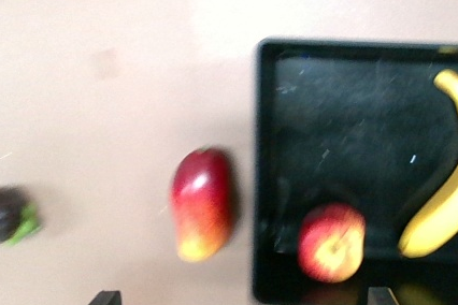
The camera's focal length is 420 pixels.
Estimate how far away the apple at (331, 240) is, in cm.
43.1
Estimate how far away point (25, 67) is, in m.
0.451
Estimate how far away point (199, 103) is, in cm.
44.5
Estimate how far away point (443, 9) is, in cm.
40.6
